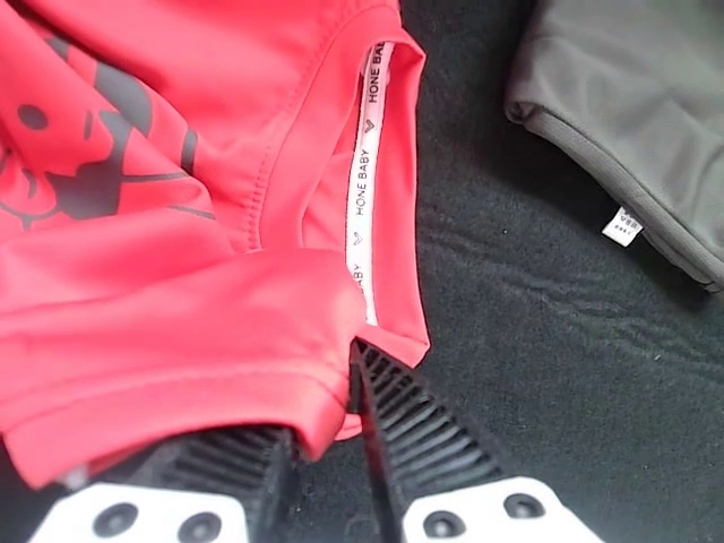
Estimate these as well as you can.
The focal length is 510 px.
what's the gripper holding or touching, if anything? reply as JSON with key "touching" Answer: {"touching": "red garment"}
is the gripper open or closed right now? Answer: partly open
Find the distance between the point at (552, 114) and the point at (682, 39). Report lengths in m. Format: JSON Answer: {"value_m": 0.086}
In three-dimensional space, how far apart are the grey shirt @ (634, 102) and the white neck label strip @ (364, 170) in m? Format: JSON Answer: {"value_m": 0.116}
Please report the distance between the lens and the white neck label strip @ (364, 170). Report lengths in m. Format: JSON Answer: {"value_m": 0.195}
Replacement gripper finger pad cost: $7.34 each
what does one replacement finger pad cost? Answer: One replacement finger pad costs $7.34.
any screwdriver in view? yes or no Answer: no
